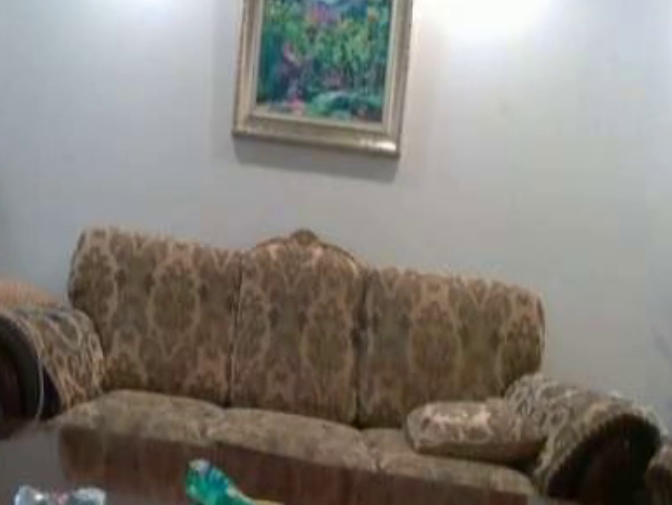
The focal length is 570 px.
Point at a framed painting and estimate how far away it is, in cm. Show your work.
Location: (328, 18)
Endpoints: (240, 44), (409, 60)
Span in the image = sqrt((409 - 240)**2 + (60 - 44)**2) = 170 px
Real span ~ 79.6 cm
Distance = focal length * real span / span in the image = 570 * 79.6 / 170 = 266.9 cm
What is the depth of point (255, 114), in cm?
271.3
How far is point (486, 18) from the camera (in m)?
2.635
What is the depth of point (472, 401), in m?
2.310
